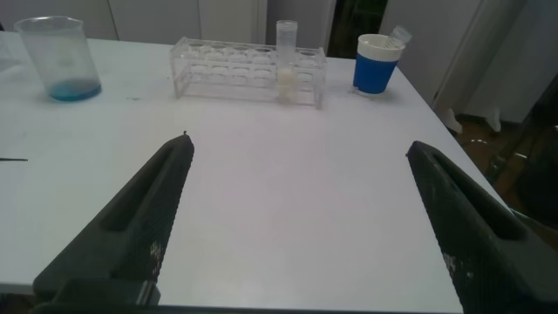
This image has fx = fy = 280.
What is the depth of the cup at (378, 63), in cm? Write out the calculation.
Actual size ≈ 10.2 cm
Edges: (375, 94), (382, 35)
Apparent size = √((382 − 375)² + (94 − 35)²) = 59 px
Depth = focal length × actual size / apparent size = 280 × 10.2 / 59 = 48.4 cm
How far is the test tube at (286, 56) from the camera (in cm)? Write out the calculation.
Actual size ≈ 11.9 cm
Edges: (286, 20), (286, 99)
Apparent size = 99 − 20 = 79 px
Depth = focal length × actual size / apparent size = 280 × 11.9 / 79 = 42.2 cm
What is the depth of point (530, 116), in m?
0.887
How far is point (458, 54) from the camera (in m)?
1.384
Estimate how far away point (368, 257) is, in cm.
25.5
